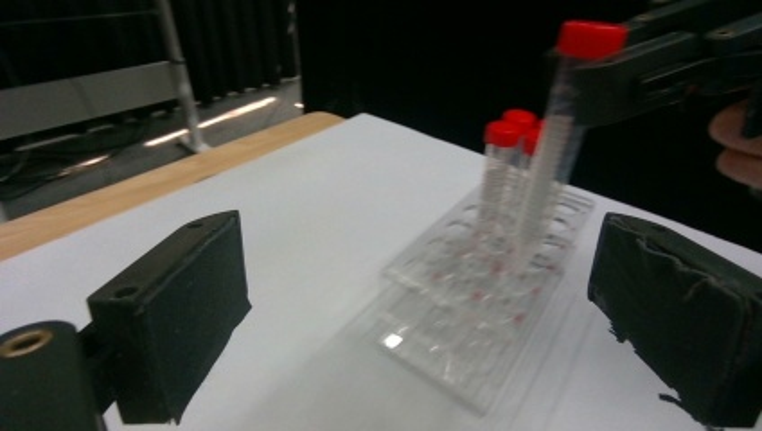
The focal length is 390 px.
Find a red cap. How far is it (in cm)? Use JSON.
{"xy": [592, 40], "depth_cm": 14.6}
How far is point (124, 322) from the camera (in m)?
0.061
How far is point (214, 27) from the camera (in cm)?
203.1
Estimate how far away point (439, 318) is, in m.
0.270
